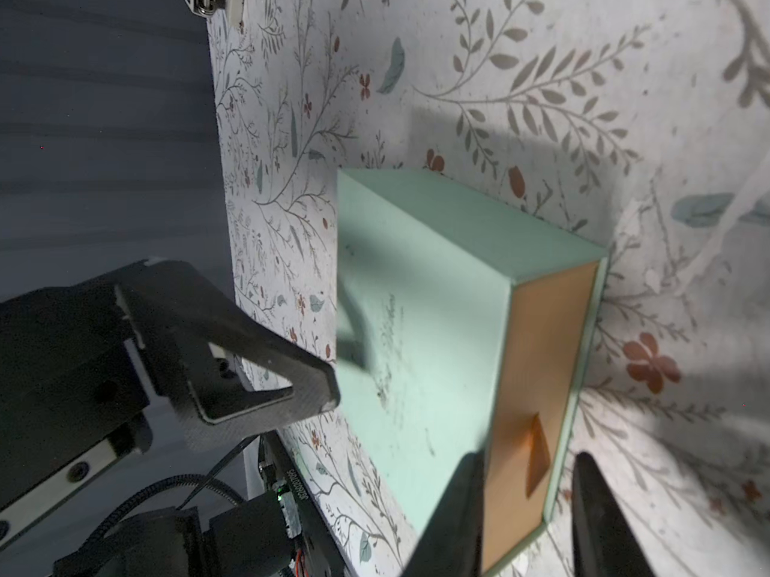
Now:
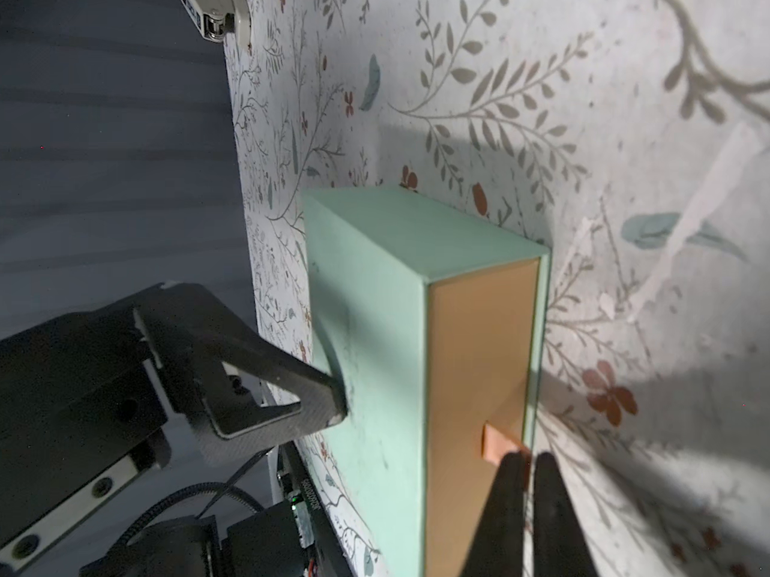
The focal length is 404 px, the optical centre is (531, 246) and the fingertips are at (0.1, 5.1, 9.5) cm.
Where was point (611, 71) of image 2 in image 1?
[669, 62]
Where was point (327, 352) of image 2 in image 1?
[355, 332]
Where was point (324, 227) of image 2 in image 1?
[360, 207]
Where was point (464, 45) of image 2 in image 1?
[506, 31]
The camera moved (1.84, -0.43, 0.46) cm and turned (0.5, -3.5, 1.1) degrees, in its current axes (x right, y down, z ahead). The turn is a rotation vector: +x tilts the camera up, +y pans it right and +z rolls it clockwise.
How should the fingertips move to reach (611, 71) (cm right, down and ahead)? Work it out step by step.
Same point in image 1: (669, 62)
Lens distortion: small
Without the rotation = (669, 62) rotated by (-0.5, 3.5, -1.1) degrees = (693, 59)
Disparity in x = 693 - 611 = 82 px
Pixels from centre = 693 - 531 = 162 px
Depth = (focal length * move right - pixels from centre * move ahead) / disparity = (404 * 1.84 - 162 * 0.46) / 82 = (743.36 - 74.52) / 82 = 668.84 / 82 = 8.2 cm
Right of the camera ~ 1.6 cm
Down from the camera ~ -3.3 cm
From the fingertips = (right, down, depth) - fingertips = (1.6, -3.3, 8.2) - (0.1, 5.1, 9.5) = (1.5, -8.4, -1.3) cm
Between the fingers? no
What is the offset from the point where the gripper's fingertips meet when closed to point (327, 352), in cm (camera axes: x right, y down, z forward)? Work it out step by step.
Same point in image 1: (355, 332)
Lens distortion: small
Without the rotation = (355, 332) rotated by (-0.5, 3.5, -1.1) degrees = (385, 337)
Disparity in x = 385 - 327 = 58 px
Pixels from centre = 385 - 531 = -146 px
Depth = (focal length * move right - pixels from centre * move ahead) / disparity = (404 * 1.84 - (-146) * 0.46) / 58 = (743.36 - (-67.16)) / 58 = 810.52 / 58 = 14.0 cm
Right of the camera ~ -7.1 cm
Down from the camera ~ 3.4 cm
From the fingertips = (right, down, depth) - fingertips = (-7.1, 3.4, 14.0) - (0.1, 5.1, 9.5) = (-7.2, -1.7, 4.5) cm
Between the fingers? no
